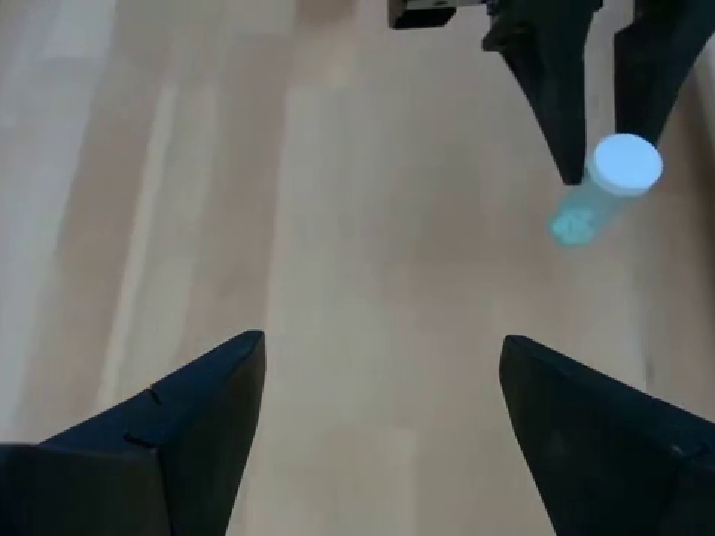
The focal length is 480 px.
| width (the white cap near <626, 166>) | 27 mm |
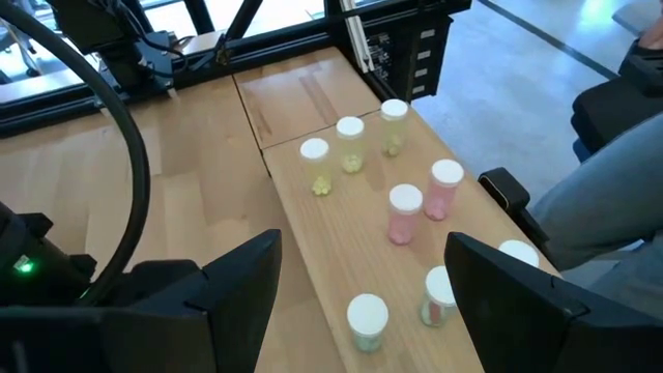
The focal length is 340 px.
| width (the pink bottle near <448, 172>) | 23 mm |
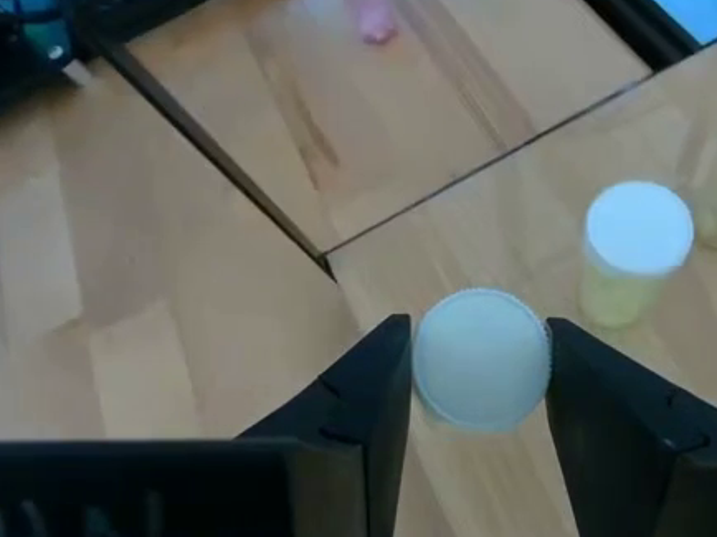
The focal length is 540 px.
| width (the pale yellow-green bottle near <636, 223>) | 24 mm |
